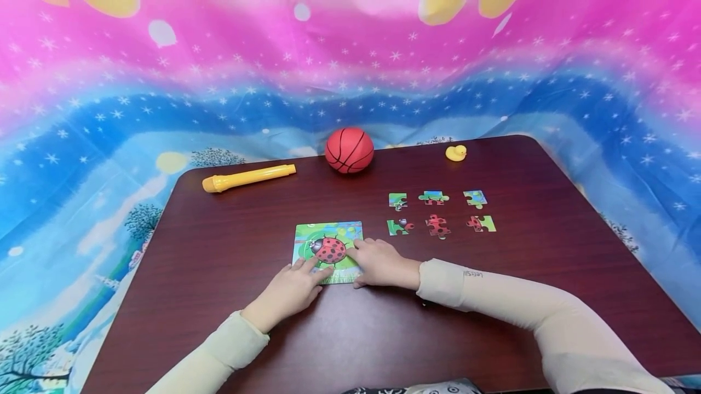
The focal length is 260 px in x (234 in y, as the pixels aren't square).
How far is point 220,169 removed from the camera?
74.0 centimetres

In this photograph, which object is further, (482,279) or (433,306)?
(433,306)

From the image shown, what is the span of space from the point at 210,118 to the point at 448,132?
0.61 meters

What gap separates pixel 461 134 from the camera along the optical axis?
0.73 metres

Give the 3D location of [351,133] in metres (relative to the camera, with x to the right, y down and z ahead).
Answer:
(0.012, -0.166, 0.608)

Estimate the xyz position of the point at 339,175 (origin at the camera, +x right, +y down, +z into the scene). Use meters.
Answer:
(-0.019, -0.062, 0.677)

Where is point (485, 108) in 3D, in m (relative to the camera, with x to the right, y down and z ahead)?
(0.353, -0.251, 0.654)

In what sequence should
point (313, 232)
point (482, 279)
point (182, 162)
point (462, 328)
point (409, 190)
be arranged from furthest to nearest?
1. point (182, 162)
2. point (409, 190)
3. point (313, 232)
4. point (462, 328)
5. point (482, 279)

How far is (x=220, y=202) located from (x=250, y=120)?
24.3 cm

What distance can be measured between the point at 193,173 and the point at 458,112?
0.75 metres

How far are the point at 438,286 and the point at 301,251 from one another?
28.8 centimetres

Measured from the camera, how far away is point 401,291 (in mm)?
484

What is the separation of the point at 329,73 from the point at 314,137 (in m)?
0.19

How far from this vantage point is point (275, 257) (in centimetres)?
54.2

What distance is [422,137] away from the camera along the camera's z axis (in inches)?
28.33

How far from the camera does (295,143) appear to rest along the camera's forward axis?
0.69m

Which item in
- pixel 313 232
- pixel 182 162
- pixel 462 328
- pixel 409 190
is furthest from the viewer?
pixel 182 162

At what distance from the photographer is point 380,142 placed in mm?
715

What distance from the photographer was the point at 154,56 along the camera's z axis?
0.44 metres

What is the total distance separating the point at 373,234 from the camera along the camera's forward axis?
0.56m

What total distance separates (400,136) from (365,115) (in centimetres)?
12.5

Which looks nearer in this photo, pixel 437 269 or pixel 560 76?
pixel 437 269

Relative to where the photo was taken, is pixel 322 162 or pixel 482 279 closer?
pixel 482 279
